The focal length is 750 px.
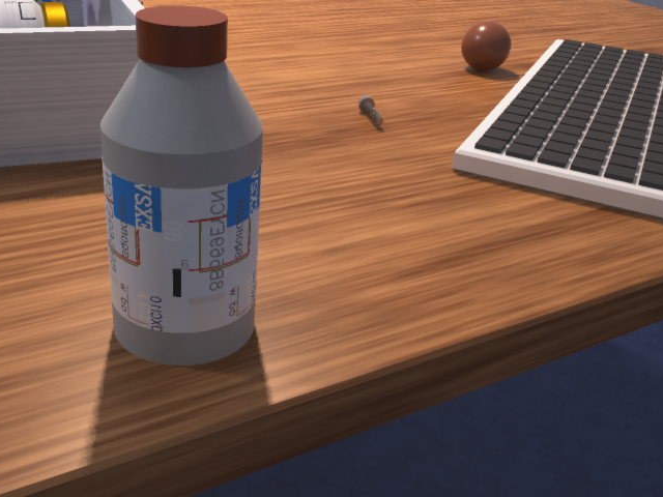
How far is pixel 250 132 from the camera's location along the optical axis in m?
0.25

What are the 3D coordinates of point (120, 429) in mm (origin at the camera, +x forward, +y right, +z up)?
(247, -70, -60)

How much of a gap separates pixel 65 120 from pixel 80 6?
11.57 inches

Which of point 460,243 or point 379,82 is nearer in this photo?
point 460,243

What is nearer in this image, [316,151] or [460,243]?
[460,243]

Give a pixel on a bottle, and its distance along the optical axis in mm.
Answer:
(182, 194), 245 mm

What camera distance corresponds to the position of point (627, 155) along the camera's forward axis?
0.47m

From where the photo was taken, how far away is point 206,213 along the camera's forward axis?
25.1 cm

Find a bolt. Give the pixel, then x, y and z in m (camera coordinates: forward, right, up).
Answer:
(368,108), at (0.541, 0.026, 0.101)

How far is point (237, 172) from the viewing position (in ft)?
0.83

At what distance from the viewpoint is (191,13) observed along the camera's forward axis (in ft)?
0.81

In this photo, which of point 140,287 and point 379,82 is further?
point 379,82

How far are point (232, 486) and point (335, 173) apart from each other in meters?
1.10

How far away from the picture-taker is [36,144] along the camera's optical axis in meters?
0.42

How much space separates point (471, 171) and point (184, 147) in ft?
0.86

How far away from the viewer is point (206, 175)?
245mm

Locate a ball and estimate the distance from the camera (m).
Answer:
[486, 46], 0.652 m

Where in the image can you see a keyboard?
(594, 129)

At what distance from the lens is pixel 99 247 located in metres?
0.35

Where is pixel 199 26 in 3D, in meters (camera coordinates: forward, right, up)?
(0.234, -0.041, 0.070)
